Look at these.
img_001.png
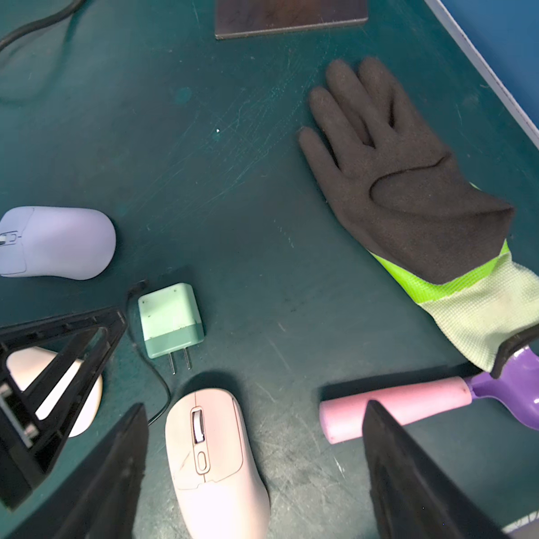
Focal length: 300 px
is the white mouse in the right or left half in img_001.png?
left
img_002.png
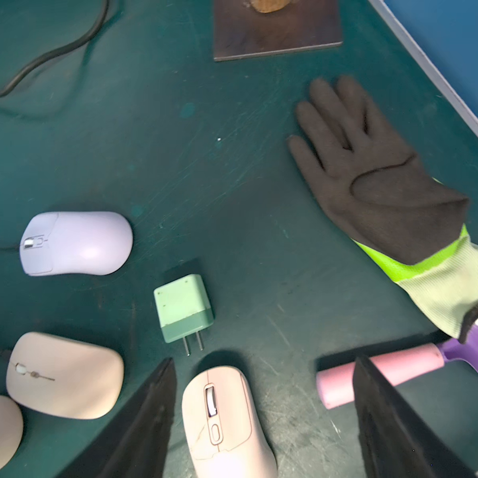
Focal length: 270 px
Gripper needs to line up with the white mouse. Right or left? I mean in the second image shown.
left
